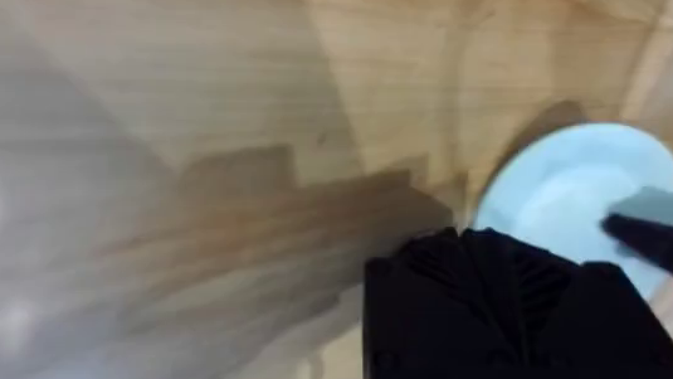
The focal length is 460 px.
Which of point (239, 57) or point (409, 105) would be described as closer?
point (239, 57)

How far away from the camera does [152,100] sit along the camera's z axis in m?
0.109

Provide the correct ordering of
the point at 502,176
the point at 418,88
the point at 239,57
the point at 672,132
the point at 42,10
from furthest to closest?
the point at 672,132, the point at 502,176, the point at 418,88, the point at 239,57, the point at 42,10

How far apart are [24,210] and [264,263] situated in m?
0.068

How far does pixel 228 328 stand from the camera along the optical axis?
15.1 centimetres

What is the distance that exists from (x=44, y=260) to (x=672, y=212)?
0.273 m

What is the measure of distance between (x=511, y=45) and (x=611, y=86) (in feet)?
0.348

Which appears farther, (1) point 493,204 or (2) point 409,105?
(1) point 493,204

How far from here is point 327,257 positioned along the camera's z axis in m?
0.166

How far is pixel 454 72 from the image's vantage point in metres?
0.167

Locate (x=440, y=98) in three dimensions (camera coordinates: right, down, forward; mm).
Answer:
(39, -33, 169)

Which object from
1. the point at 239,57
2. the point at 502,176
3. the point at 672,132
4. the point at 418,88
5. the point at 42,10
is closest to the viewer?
the point at 42,10

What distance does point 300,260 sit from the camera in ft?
0.519

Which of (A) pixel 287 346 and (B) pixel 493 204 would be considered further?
(B) pixel 493 204

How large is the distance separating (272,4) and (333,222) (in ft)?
0.243

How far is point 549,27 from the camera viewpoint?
0.192 metres

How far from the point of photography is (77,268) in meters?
0.115

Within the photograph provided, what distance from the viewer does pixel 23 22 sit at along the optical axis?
0.295ft

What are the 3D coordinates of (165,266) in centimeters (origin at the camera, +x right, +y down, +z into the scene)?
(-4.8, 2.1, 12.9)

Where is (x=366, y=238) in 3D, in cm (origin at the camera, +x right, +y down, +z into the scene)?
(1.2, 1.9, 17.5)

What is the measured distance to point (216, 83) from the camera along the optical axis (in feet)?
0.383

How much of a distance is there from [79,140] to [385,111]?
0.091m

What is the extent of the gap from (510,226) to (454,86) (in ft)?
0.294
